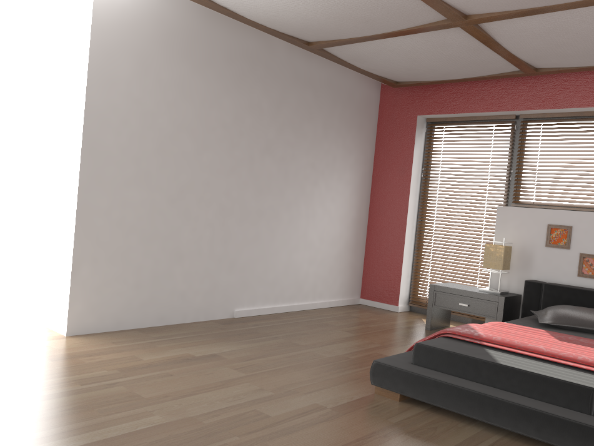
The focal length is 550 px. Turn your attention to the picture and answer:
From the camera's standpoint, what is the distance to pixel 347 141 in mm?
5827

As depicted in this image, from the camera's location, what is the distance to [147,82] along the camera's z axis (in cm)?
401

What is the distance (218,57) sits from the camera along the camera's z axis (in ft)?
14.7

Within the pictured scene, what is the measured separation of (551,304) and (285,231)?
2406 millimetres

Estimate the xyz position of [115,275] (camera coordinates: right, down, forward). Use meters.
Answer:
(-1.29, 0.37, 3.95)

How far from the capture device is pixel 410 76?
5.23 meters

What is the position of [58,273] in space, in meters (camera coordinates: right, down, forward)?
(-1.64, 0.34, 3.82)

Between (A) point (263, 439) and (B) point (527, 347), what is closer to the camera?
(A) point (263, 439)

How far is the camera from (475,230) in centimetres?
557

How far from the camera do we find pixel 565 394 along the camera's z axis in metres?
2.56

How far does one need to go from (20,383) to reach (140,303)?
139 cm

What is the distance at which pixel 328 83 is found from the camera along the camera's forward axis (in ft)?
18.1

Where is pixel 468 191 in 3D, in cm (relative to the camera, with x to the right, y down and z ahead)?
(175, -33, 566)

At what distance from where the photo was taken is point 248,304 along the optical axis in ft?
16.2

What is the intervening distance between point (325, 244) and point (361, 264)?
72cm

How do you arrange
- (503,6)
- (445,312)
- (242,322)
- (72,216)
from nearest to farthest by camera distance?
(503,6) → (72,216) → (242,322) → (445,312)

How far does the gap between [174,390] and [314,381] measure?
32.3 inches

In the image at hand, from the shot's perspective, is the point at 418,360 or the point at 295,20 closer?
the point at 418,360

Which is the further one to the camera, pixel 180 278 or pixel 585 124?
pixel 585 124

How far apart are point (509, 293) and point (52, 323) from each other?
12.4 ft

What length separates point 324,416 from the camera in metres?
2.69

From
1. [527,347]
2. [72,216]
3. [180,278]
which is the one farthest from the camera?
[180,278]

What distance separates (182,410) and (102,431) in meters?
0.41
